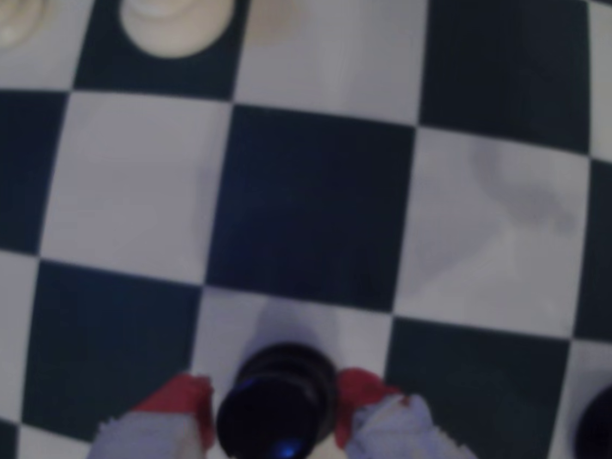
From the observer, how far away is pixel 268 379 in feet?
0.308

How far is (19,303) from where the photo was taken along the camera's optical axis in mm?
132

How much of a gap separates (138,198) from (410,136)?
0.055 meters

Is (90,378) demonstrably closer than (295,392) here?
No

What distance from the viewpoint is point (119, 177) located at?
133mm

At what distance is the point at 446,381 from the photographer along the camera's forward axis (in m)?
0.124

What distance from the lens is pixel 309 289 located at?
0.128 meters

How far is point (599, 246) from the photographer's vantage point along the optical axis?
12.4cm

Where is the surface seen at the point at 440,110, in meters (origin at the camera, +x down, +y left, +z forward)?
(-0.024, -0.027, 0.129)

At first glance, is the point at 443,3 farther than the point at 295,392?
Yes

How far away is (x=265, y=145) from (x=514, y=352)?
0.063 metres

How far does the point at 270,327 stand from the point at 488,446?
0.049 metres

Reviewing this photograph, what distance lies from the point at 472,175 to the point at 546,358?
0.039 metres

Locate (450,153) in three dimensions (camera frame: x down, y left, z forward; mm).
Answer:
(-15, -28, 128)

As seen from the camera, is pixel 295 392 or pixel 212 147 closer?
pixel 295 392

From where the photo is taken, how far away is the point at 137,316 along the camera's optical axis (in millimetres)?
130

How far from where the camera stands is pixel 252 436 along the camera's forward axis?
0.297ft

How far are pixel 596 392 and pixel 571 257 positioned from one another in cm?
2.8

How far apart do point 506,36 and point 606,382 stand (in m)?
0.074

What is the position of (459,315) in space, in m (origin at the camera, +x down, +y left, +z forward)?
(0.016, -0.029, 0.125)

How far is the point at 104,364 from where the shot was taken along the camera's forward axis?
0.424 ft
